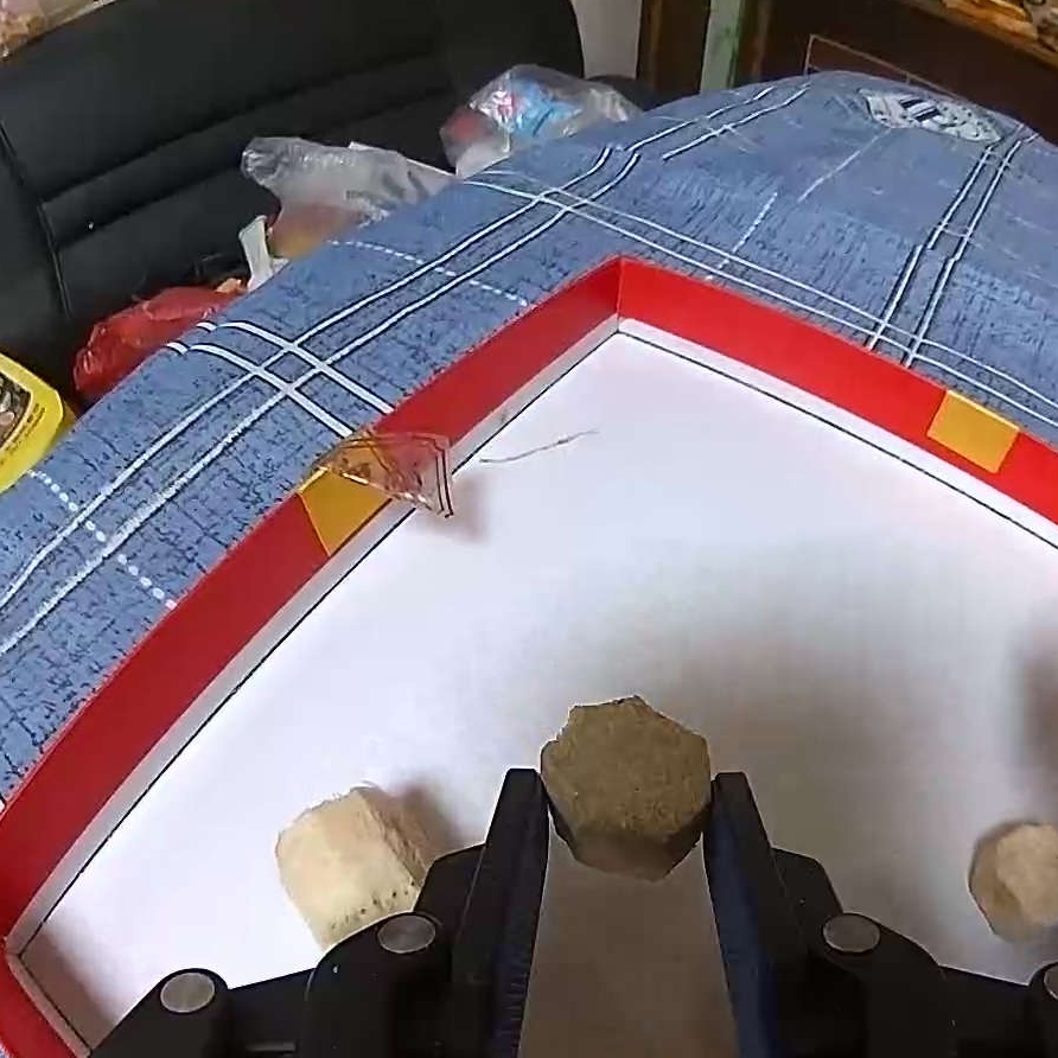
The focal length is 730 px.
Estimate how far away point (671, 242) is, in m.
0.272
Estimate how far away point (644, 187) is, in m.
0.295
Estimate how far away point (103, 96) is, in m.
0.570
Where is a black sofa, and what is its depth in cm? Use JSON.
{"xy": [192, 89], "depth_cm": 64.4}
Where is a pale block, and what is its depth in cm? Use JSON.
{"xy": [352, 866], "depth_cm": 10.6}
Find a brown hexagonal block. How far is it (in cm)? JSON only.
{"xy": [628, 771], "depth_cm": 11.2}
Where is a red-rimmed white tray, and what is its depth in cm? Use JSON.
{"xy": [845, 362], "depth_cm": 20.0}
